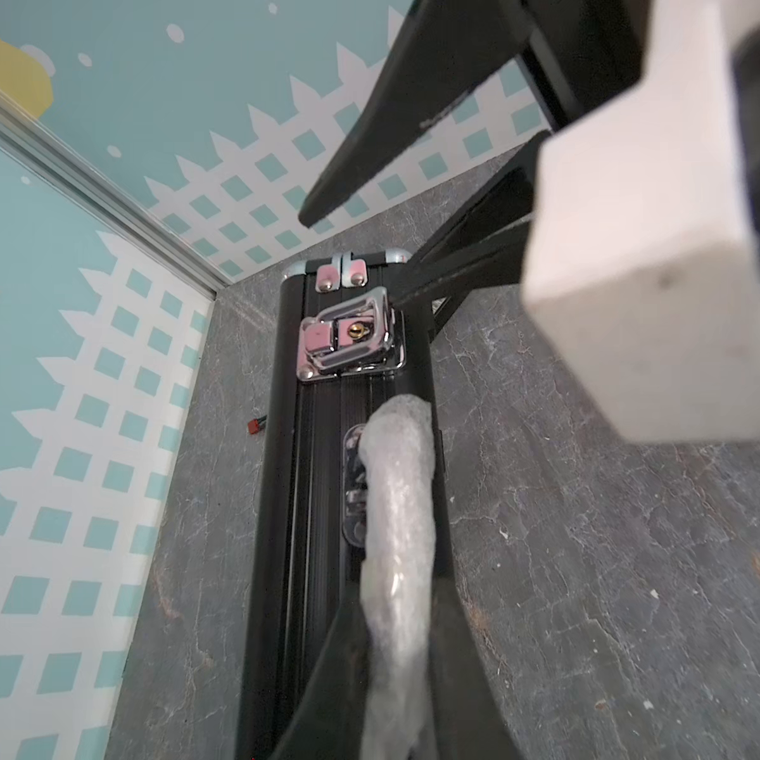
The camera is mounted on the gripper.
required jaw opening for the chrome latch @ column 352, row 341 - 2.6 cm.
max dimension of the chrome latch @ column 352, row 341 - 3.8 cm.
